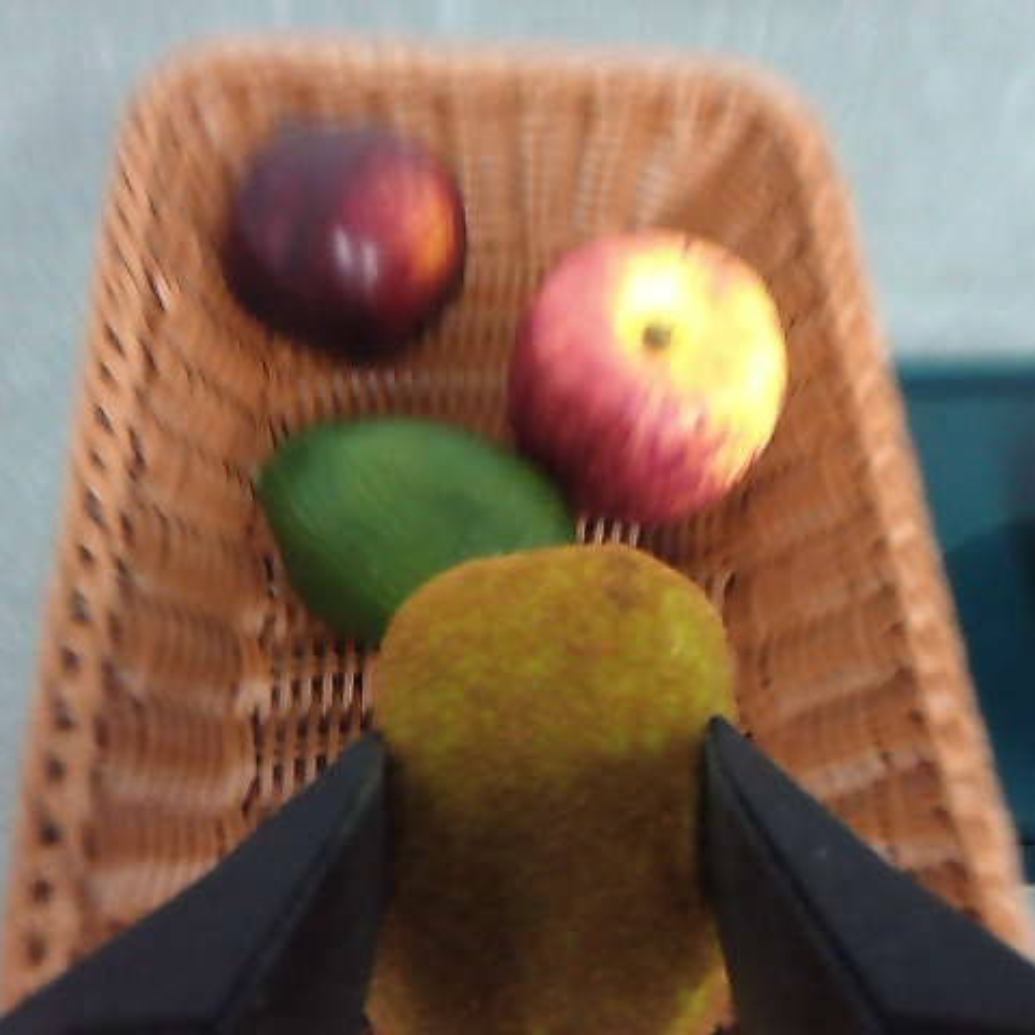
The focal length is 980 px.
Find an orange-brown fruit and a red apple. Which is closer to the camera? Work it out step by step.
Orange-brown fruit: pixel (555, 680), depth: about 11.1 cm
Red apple: pixel (650, 354), depth: about 23.6 cm
Depths: 11.1 < 23.6
Closer: orange-brown fruit
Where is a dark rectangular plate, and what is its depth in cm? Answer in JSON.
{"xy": [1018, 443], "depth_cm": 33.0}
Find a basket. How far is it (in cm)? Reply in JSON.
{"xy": [195, 699], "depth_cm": 23.0}
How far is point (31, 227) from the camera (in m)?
0.320
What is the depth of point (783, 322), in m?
0.280
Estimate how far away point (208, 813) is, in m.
0.228
